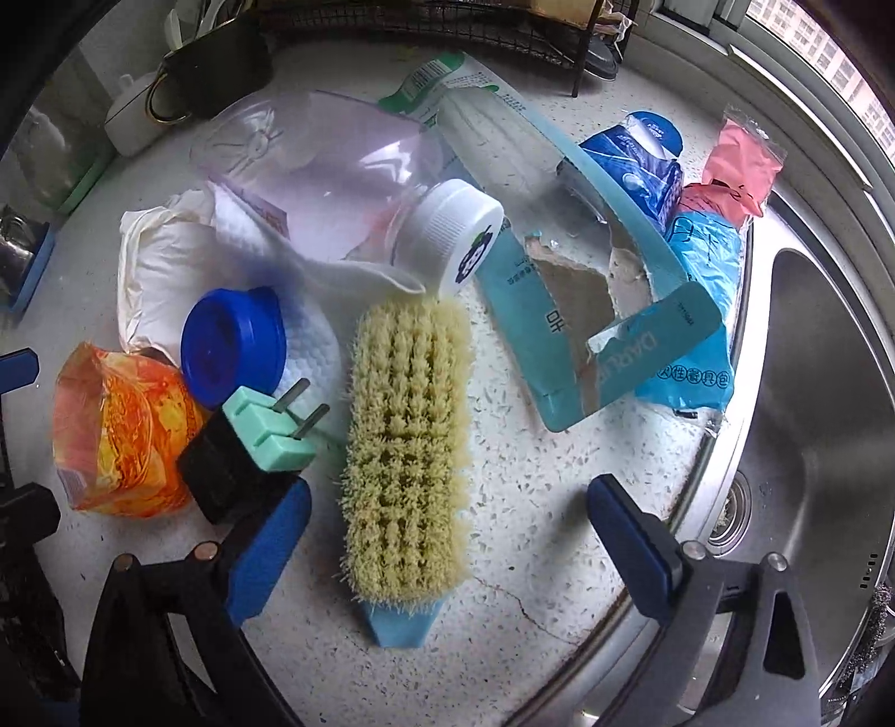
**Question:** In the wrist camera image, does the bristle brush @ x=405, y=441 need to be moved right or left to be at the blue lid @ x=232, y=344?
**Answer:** Left

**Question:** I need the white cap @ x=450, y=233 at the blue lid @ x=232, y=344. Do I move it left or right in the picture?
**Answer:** Left

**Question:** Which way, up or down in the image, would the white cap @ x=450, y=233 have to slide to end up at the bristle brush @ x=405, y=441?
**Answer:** Down

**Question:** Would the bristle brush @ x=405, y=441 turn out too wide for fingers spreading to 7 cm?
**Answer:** No

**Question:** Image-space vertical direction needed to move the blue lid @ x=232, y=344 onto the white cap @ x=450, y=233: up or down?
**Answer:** Up

